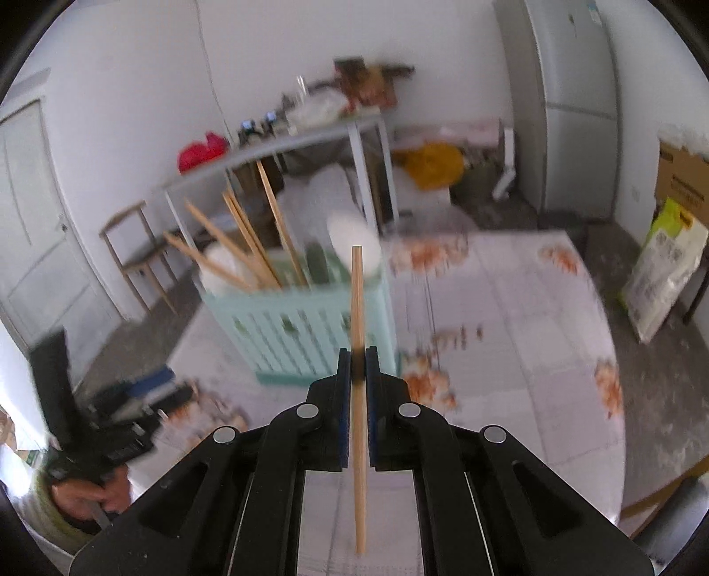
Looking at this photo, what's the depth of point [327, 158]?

The picture puts point [327, 158] at a depth of 5.7 feet.

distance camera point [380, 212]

Relative to the camera, point [380, 212] sits at a depth of 5.5 feet.

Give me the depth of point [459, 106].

The z-distance from the camera to point [459, 106] is 5.1 feet.

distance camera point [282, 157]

From the viewpoint of this photo, point [282, 157] is 6.6 feet away.

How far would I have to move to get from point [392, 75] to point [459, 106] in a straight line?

A straight line from point [392, 75] to point [459, 106] would be 1.8 feet long.

